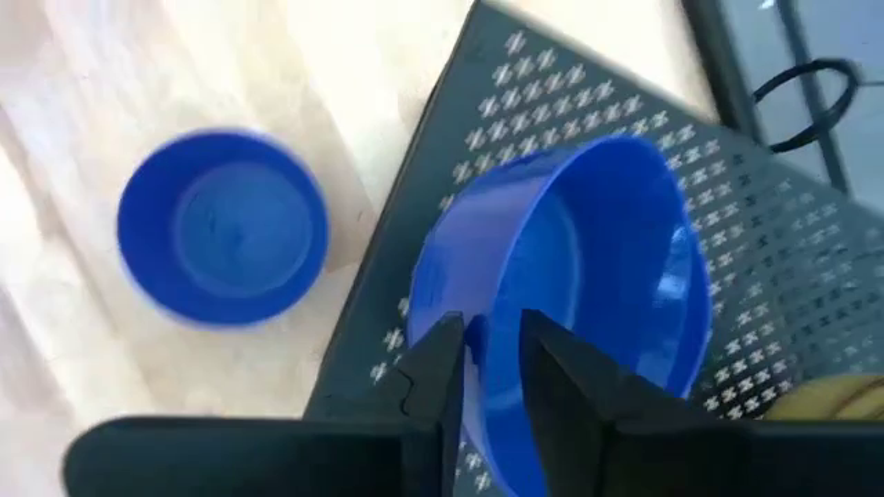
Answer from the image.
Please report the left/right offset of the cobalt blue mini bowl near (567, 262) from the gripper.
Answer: Probably 4 cm to the right.
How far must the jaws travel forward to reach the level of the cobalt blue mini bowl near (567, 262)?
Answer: Approximately 6 cm.
